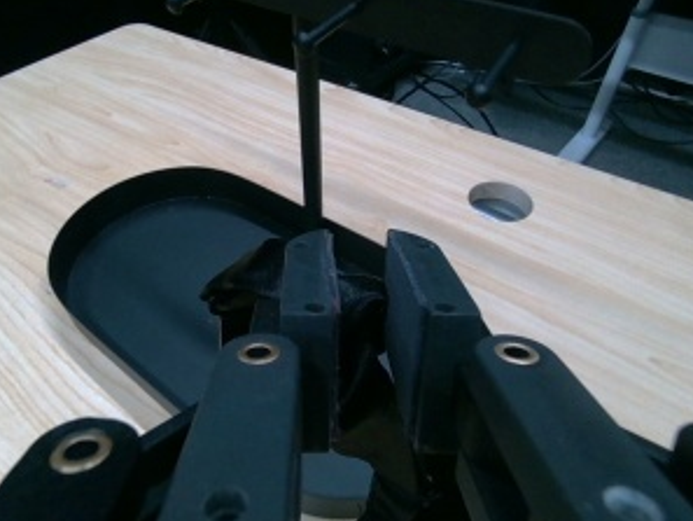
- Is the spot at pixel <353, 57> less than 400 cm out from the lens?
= yes
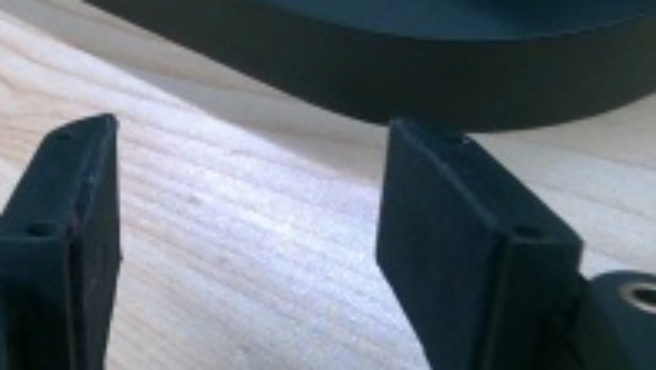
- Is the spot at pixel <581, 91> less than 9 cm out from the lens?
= no
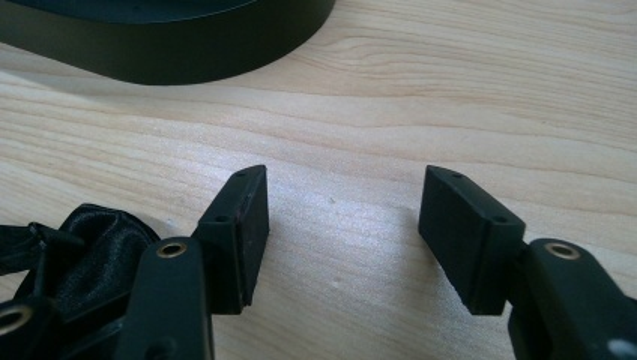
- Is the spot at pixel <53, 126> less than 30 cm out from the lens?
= yes
